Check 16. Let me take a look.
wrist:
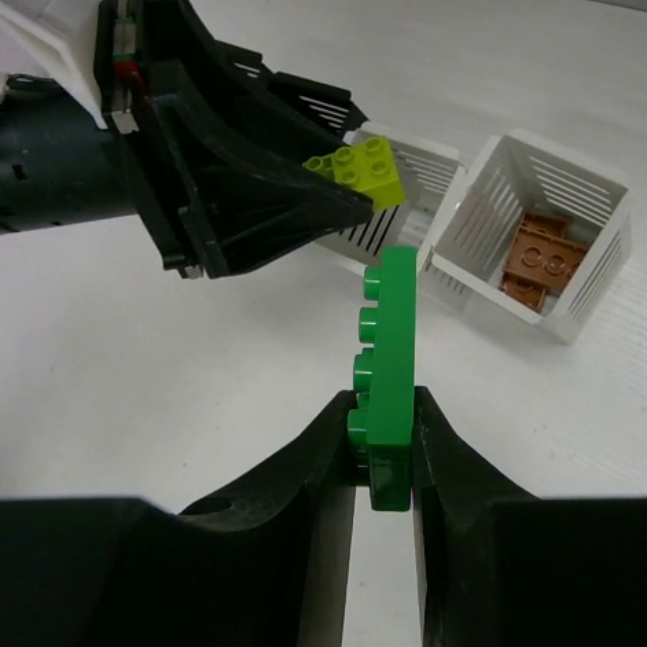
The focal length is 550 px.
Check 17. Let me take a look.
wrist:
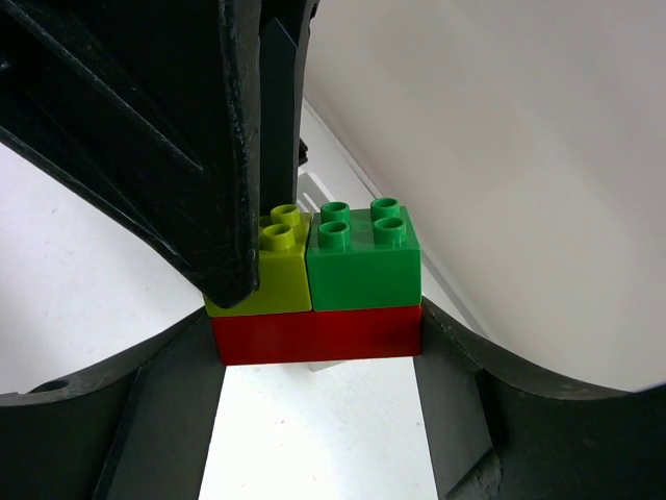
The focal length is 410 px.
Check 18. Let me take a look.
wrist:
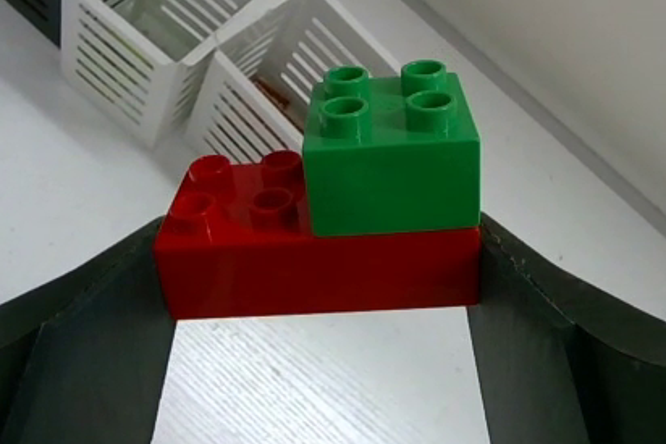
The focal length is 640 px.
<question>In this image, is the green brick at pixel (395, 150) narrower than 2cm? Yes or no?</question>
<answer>no</answer>
